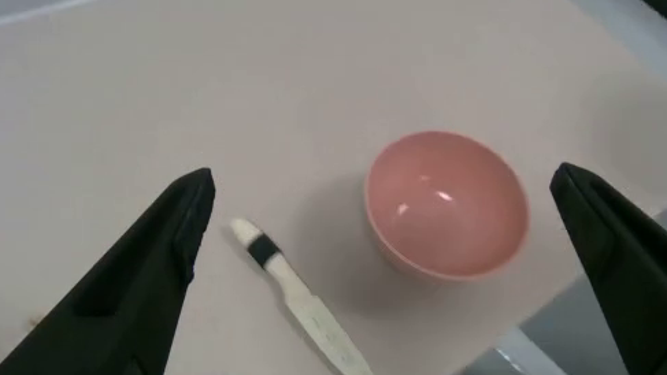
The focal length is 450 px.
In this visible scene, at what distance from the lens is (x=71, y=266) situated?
417 millimetres

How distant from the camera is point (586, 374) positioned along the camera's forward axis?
3.220ft

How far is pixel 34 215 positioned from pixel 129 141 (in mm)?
114

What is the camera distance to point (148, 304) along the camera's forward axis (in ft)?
0.29

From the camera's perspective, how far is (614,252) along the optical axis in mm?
98

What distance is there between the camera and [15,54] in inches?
21.68

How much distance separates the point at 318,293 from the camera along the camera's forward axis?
41.2 cm

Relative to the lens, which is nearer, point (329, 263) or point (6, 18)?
point (329, 263)

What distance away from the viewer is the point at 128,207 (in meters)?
0.45

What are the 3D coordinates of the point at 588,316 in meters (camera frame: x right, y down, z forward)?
(0.516, 0.262, 0.872)

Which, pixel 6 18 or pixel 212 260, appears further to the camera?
pixel 6 18

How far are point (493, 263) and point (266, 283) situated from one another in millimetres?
204

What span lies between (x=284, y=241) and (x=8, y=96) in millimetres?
357

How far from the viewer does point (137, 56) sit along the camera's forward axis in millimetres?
559

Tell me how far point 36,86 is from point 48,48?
0.06m

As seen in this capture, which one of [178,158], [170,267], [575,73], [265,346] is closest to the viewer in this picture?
[170,267]

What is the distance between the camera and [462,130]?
1.721ft

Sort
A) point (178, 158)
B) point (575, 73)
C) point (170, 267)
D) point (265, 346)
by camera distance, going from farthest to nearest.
1. point (575, 73)
2. point (178, 158)
3. point (265, 346)
4. point (170, 267)

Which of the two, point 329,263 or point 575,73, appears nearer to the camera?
point 329,263

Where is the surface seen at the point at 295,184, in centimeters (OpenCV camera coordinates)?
(-4.0, -0.3, 47.4)

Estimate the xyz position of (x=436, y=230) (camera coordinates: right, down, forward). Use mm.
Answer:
(103, 43, 444)

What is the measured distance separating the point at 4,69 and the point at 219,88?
245mm

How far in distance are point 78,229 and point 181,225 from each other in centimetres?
39.0
